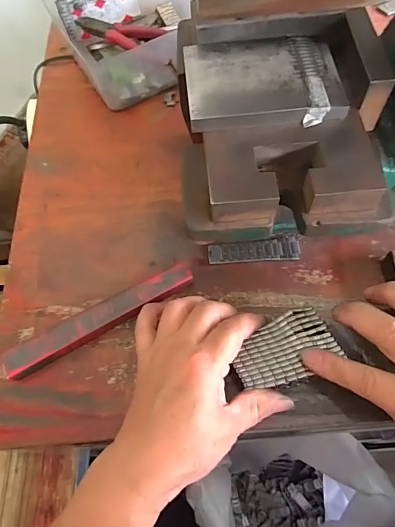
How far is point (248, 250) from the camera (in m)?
0.324
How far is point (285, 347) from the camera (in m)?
0.268
